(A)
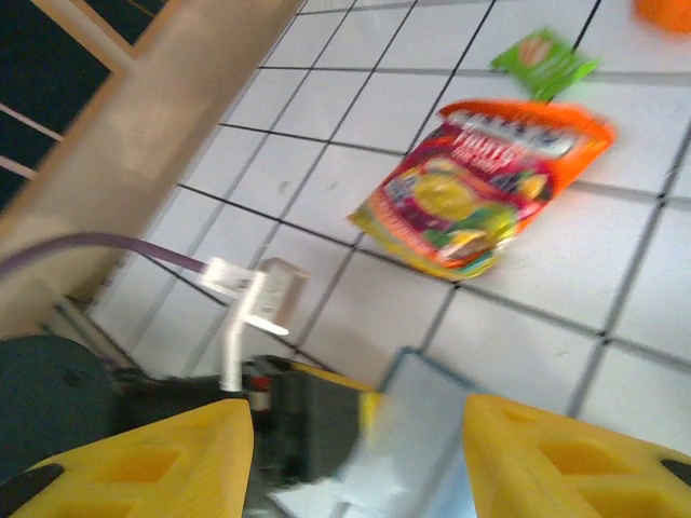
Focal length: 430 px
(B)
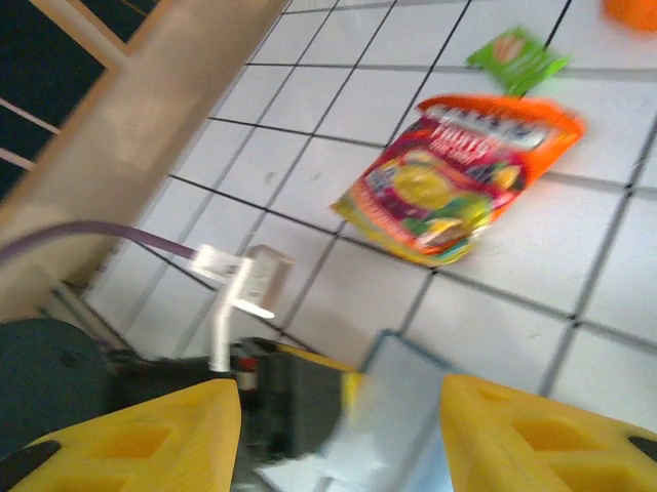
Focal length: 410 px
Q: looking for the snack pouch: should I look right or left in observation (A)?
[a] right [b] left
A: [a]
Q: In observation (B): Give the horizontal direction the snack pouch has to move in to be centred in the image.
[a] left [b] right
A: [a]
